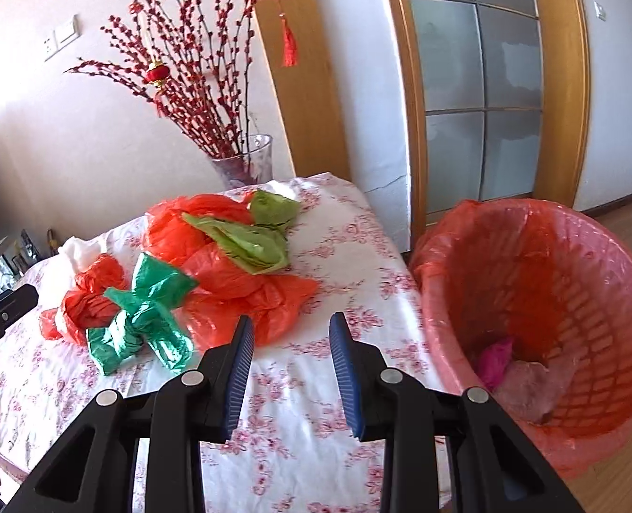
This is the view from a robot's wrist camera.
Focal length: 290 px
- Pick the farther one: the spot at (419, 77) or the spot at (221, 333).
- the spot at (419, 77)
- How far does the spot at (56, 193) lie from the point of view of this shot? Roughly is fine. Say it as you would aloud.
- seventy-two centimetres
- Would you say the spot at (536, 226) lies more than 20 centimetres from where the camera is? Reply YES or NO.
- YES
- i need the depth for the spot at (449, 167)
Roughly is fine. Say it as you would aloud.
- one hundred twenty-two centimetres
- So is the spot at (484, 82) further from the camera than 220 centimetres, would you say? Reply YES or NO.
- NO
